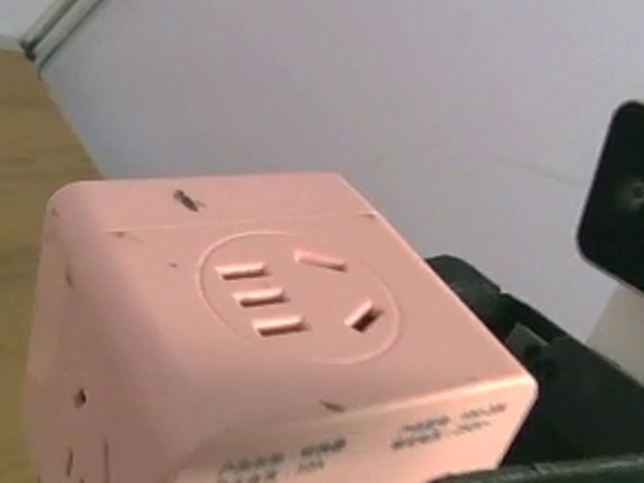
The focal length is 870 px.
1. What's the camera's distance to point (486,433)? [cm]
13.0 centimetres.
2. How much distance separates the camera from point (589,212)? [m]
0.212 metres.
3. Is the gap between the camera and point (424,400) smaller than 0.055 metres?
No.
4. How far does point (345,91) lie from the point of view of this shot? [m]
0.765 metres.
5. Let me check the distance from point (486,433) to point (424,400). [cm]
1.8 centimetres.
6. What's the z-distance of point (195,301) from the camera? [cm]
12.0 centimetres.
